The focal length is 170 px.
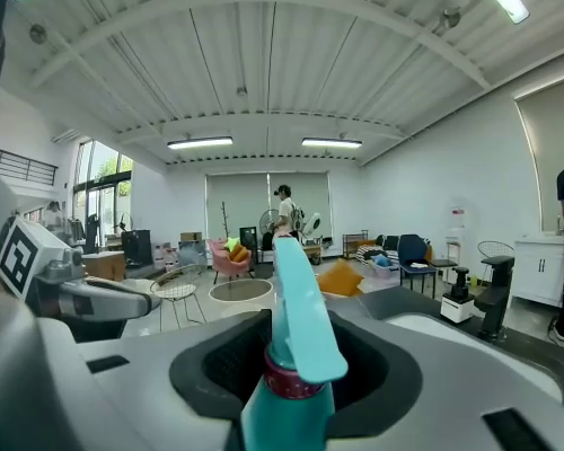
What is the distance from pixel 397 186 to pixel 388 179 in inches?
14.75

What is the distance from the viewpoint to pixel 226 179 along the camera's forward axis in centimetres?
462.0

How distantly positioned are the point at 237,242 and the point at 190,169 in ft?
9.299

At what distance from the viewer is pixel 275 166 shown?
4600 mm

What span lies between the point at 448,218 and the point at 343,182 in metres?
3.038

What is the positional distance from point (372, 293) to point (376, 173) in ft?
14.505

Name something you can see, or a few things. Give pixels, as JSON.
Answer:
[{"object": "bottle", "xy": [283, 424]}]

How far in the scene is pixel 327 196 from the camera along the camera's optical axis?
477.2 cm

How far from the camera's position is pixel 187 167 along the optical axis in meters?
4.473

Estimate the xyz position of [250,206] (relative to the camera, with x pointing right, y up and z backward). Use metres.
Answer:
(-0.862, 0.515, -4.679)

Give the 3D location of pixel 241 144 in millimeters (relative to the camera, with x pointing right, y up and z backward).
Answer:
(-959, 1891, -3759)

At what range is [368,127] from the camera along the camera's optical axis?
2.727 m

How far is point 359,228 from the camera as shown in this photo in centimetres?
480.0

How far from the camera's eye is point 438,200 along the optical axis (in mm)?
2306

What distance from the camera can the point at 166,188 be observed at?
4.431m

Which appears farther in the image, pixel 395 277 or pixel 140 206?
pixel 140 206

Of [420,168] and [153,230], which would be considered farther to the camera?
[153,230]
